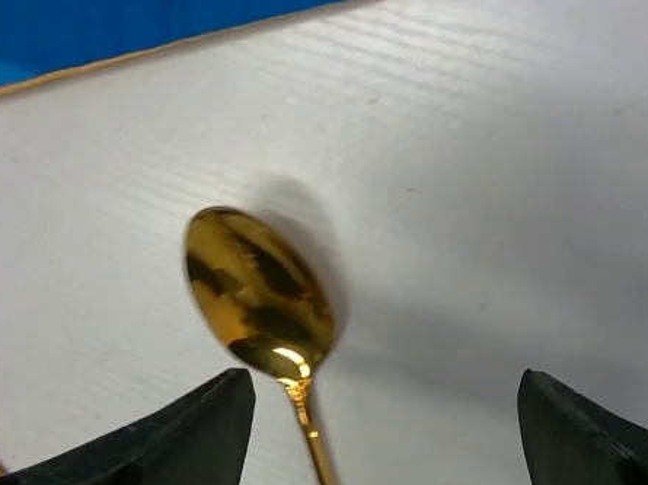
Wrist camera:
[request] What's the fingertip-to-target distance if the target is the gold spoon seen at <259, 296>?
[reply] 4.3 cm
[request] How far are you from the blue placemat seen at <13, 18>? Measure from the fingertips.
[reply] 16.0 cm
